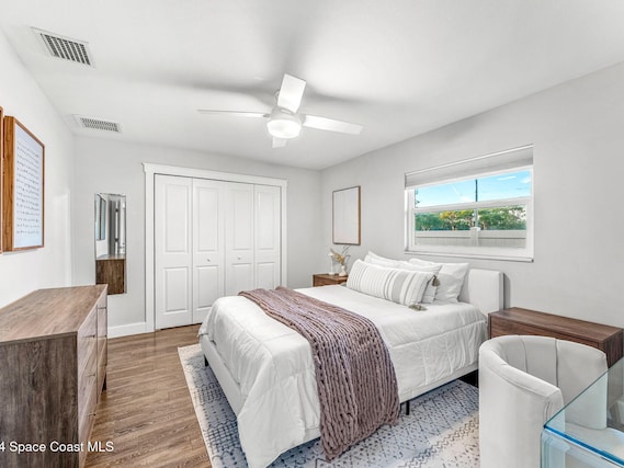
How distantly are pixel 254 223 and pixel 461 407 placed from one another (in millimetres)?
3548

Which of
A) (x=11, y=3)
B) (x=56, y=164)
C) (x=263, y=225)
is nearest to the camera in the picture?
(x=11, y=3)

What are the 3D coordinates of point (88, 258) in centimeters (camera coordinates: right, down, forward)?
(-270, 29, 354)

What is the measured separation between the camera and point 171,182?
403 centimetres

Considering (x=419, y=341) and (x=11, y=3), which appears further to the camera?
(x=419, y=341)

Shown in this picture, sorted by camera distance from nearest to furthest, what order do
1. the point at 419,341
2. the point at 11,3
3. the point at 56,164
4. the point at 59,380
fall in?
the point at 59,380
the point at 11,3
the point at 419,341
the point at 56,164

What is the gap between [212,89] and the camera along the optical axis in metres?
2.38

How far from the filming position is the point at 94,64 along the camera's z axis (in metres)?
2.05

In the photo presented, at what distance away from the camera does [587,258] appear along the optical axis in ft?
7.13

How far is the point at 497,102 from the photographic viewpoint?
2.60m

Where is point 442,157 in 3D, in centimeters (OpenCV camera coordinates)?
(146, -86, 322)

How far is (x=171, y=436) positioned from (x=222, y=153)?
3.52 meters

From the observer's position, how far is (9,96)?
5.92 feet

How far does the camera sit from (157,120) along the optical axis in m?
3.03

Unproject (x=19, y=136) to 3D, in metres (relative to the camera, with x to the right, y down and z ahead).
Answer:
(-1.84, -0.61, 1.84)

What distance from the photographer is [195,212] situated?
4.20 meters

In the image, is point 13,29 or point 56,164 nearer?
point 13,29

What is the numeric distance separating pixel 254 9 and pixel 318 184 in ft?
12.6

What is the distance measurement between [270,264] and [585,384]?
13.0ft

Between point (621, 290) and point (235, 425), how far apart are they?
2873mm

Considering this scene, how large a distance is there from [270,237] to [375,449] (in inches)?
137

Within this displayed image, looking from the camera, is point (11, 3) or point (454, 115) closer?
point (11, 3)

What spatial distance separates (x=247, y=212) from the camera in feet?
15.1
